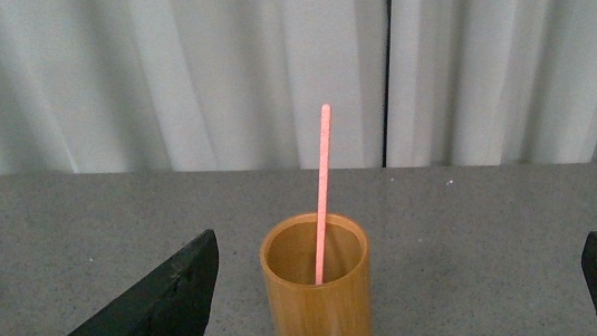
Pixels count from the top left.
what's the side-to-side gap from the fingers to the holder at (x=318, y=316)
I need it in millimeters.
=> left 34 mm
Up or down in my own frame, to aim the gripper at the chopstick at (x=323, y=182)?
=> down
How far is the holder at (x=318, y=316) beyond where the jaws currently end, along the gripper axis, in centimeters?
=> 13.3 cm
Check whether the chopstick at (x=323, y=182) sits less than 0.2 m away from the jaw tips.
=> nope
